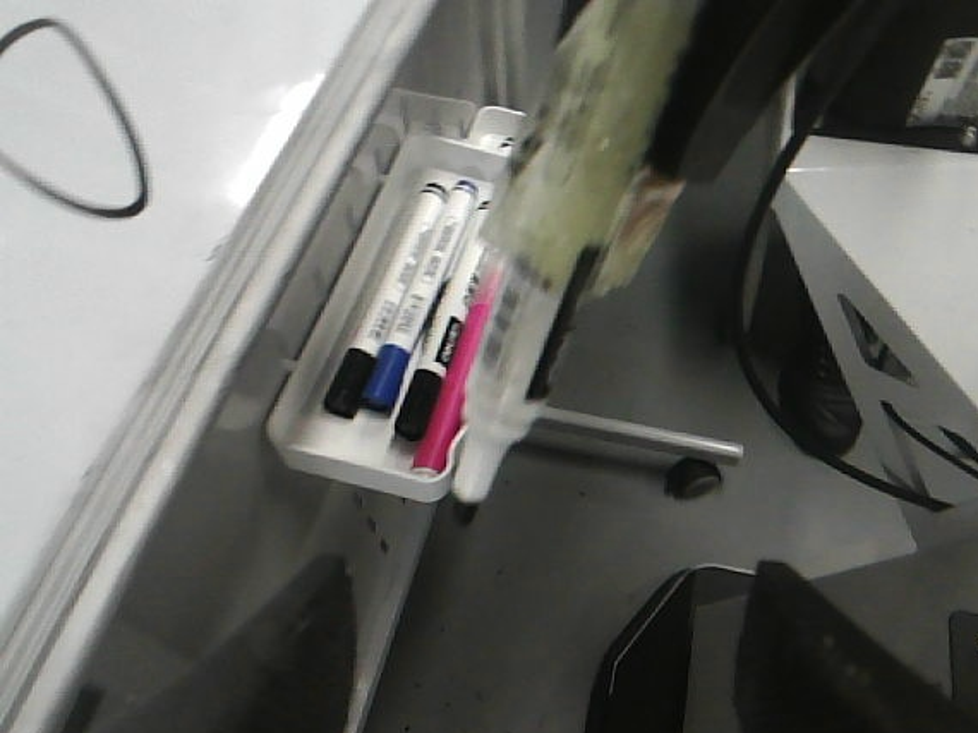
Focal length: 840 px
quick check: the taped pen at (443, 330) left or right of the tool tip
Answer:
Left.
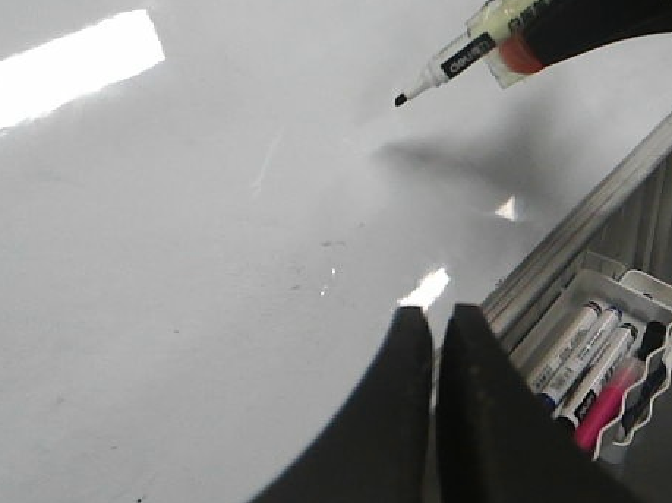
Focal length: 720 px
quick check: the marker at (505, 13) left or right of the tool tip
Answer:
Right.
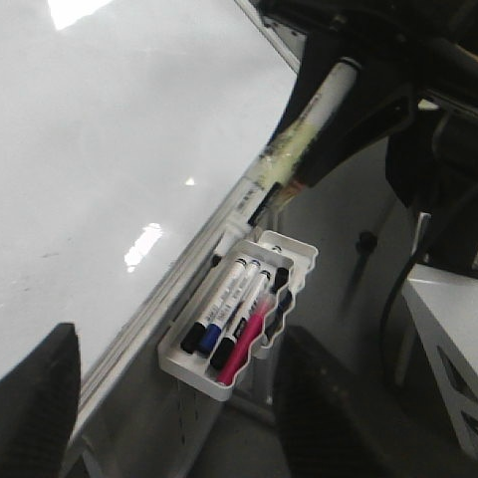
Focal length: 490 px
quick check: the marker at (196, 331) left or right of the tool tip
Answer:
Right.
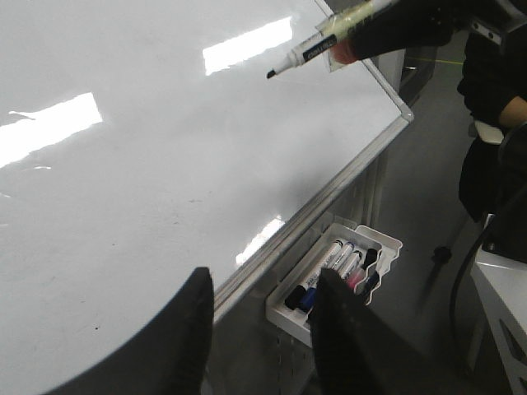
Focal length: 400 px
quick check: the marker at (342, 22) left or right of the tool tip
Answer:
Right.
